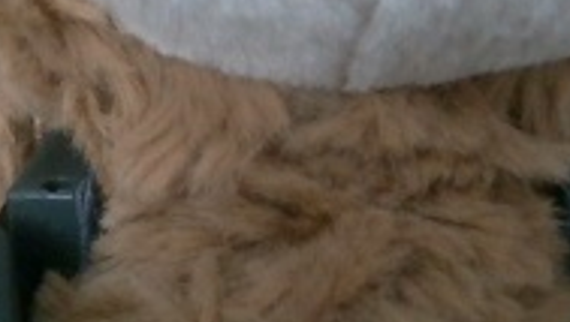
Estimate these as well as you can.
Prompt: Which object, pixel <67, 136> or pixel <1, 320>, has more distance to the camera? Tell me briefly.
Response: The farther one is pixel <67, 136>.

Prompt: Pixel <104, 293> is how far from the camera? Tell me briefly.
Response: Roughly 78 mm from the viewpoint.

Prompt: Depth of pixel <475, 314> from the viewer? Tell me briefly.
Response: I'd estimate 79 mm.

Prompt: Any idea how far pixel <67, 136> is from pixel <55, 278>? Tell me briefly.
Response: They're about 19 mm apart.

